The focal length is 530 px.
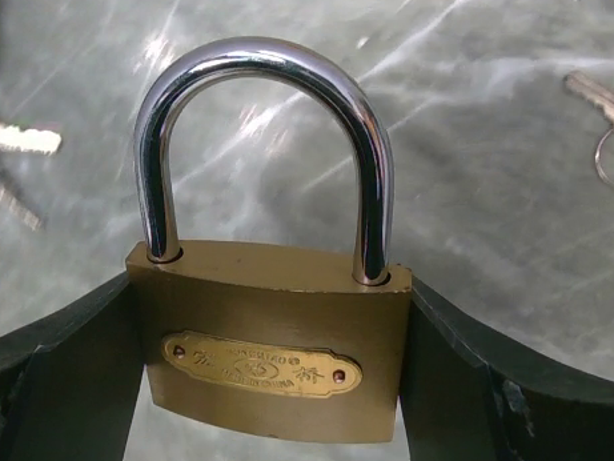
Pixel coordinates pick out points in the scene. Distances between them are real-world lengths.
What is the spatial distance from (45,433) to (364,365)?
0.07 metres

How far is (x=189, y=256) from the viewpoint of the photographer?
0.12 metres

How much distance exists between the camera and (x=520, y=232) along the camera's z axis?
18.5 cm

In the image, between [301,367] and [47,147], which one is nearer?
[301,367]

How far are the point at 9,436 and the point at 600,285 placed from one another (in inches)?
7.22

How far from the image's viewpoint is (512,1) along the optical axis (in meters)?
0.16

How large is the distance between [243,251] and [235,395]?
3.5 centimetres

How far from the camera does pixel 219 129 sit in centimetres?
19.6

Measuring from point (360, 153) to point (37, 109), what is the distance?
6.58 inches

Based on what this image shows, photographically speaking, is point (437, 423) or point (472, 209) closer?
point (437, 423)

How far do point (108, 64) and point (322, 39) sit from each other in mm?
84

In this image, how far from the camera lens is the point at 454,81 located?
173 millimetres

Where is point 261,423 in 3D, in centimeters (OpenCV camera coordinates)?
(-1.1, 4.7, 12.9)

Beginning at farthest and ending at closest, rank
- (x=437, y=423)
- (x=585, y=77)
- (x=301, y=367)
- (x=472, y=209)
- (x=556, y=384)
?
1. (x=472, y=209)
2. (x=585, y=77)
3. (x=301, y=367)
4. (x=437, y=423)
5. (x=556, y=384)

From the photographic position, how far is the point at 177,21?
0.610ft

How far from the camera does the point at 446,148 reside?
0.594ft

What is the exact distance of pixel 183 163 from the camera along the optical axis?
0.20m

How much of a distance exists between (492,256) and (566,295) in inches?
1.15

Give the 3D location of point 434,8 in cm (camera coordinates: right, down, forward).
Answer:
(4.1, -7.1, 16.7)

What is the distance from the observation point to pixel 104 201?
218 millimetres

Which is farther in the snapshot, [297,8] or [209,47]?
[297,8]

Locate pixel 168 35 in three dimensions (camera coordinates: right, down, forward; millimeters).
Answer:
(-51, -72, 188)

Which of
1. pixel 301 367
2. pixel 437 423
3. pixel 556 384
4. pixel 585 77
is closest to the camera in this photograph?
pixel 556 384
